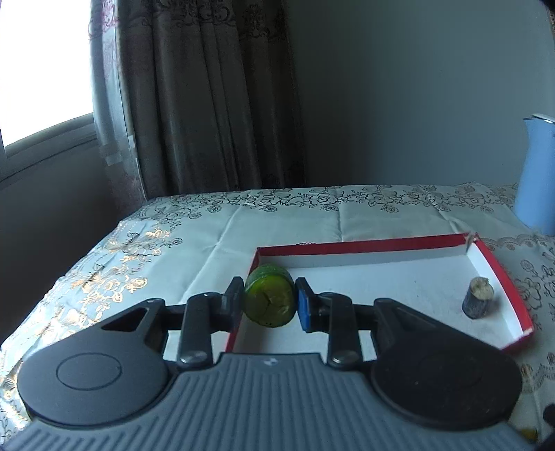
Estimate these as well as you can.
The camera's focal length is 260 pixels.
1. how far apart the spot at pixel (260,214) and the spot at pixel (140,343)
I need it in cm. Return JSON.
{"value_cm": 43.6}
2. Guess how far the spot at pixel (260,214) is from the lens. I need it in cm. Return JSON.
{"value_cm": 49.5}
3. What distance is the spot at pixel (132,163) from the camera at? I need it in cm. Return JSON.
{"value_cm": 63.5}
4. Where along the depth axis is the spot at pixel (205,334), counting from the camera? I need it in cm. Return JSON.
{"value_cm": 7.3}
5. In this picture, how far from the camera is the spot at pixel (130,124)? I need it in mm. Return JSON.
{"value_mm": 585}
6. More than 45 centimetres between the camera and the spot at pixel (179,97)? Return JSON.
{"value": true}
